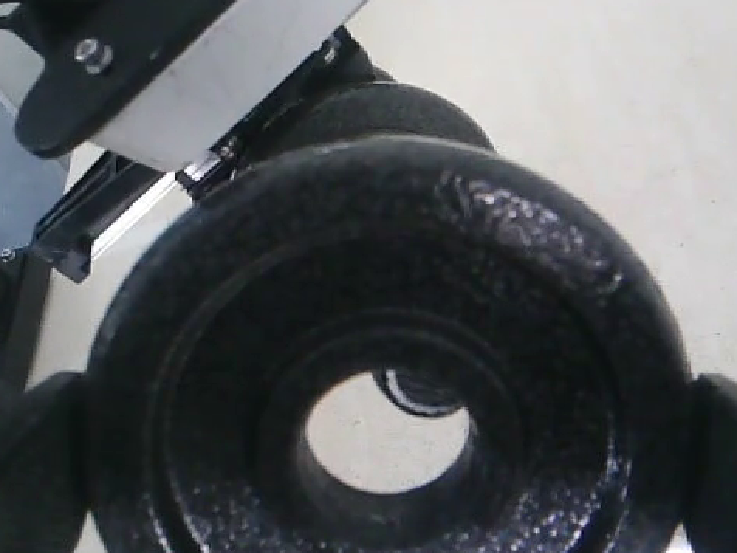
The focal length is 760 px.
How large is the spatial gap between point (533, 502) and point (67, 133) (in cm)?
9.8

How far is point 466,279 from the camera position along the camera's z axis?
0.094 metres

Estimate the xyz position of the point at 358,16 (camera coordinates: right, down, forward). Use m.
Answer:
(-0.010, -0.246, 0.707)

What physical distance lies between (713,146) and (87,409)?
1.608 feet

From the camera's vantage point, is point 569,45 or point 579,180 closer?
point 579,180

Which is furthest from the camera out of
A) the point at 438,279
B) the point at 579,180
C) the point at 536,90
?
the point at 536,90

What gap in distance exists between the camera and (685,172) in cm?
49.1

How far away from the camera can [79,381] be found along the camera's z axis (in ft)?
0.334

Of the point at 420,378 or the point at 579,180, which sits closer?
the point at 420,378

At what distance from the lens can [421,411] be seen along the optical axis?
102 millimetres

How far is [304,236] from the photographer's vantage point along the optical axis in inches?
3.64

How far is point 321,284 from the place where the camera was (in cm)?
9.4

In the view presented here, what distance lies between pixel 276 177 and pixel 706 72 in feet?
1.759

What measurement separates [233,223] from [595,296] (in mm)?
45

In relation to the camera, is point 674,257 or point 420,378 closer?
point 420,378

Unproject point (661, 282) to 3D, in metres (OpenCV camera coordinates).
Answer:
(0.172, 0.004, 0.445)

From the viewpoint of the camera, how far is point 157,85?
13.4cm

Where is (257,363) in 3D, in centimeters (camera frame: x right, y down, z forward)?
(-1.4, 1.1, 9.7)

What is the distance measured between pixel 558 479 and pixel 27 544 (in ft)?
0.206

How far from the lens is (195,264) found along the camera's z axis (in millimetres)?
93

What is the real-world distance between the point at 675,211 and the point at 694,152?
5.5 centimetres

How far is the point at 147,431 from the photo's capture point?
9.8cm

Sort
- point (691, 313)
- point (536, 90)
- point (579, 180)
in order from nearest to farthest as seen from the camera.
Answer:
point (691, 313) → point (579, 180) → point (536, 90)
